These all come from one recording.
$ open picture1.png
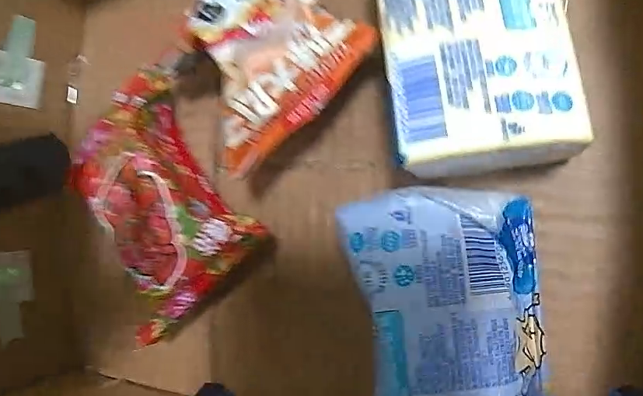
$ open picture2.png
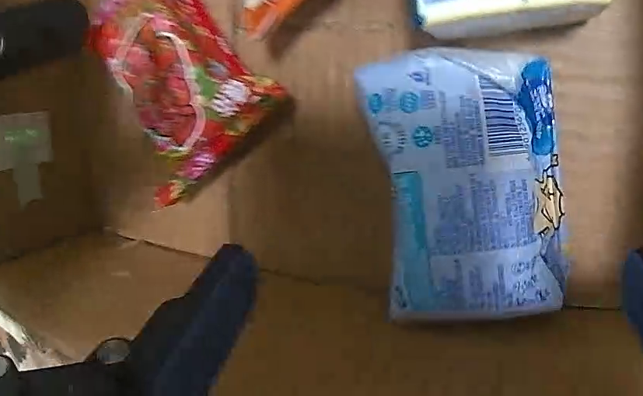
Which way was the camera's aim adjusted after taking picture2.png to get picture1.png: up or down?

up

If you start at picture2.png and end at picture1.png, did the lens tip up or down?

up

